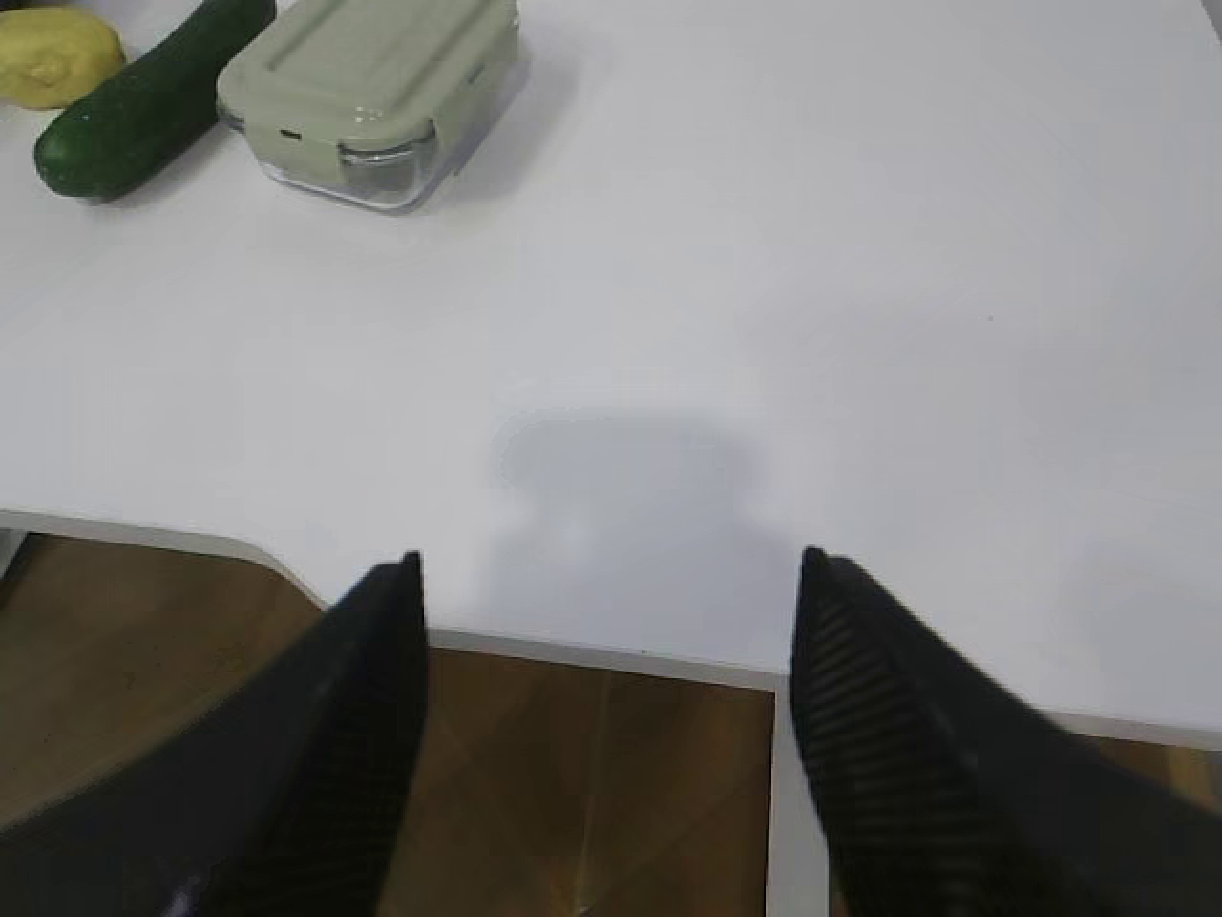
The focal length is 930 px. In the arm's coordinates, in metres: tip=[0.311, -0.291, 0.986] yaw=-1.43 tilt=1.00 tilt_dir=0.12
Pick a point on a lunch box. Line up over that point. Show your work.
Lunch box: at (373, 85)
Going straight down, the gripper lands at: (569, 856)
Error right in the image ≈ -0.087 m
Error up in the image ≈ 0.296 m
Image right, in the arm's axes = (cos(yaw), sin(yaw)) = (cos(-1.43), sin(-1.43)) = (0.140, -0.990)
Image up, in the arm's axes = (-sin(yaw), cos(yaw)) = (0.990, 0.140)
Move = error right × image right + error up × image up = -0.087 × (0.140, -0.990) + 0.296 × (0.990, 0.140) = (0.281, 0.128) m
Target = tip + move = (0.311, -0.291) + (0.281, 0.128) = (0.592, -0.163) m
Length of the move = √(0.281² + 0.128²) = 0.309 m
Lined up already (within 0.02 m)? 0.309 ≥ 0.02, so no
